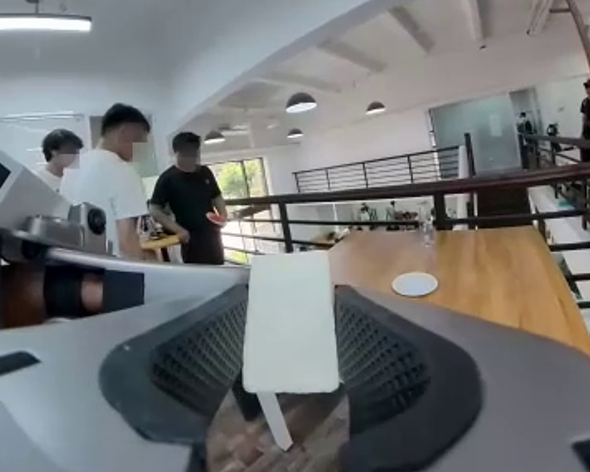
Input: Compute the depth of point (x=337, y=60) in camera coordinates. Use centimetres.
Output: 454 centimetres
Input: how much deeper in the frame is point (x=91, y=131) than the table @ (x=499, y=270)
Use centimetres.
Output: 176 centimetres
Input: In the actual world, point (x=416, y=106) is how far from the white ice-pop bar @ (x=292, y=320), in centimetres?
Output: 679 centimetres
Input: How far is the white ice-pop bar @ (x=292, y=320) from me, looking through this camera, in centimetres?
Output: 11 centimetres
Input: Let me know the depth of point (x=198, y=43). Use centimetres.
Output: 223 centimetres
